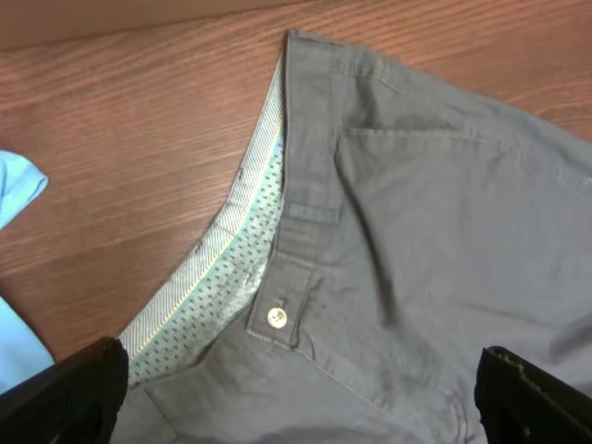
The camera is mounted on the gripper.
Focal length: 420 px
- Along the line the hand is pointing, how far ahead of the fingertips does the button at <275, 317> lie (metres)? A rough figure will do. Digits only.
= 0.19
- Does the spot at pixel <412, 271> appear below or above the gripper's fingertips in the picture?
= above
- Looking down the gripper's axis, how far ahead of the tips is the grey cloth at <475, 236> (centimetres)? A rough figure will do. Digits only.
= 26
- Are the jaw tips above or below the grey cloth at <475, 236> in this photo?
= below
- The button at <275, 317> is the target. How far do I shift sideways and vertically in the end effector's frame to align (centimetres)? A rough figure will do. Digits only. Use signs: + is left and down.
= [2, 15]
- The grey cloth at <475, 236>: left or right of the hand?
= right
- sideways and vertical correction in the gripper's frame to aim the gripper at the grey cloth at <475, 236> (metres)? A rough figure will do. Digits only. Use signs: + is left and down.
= [-0.16, 0.11]
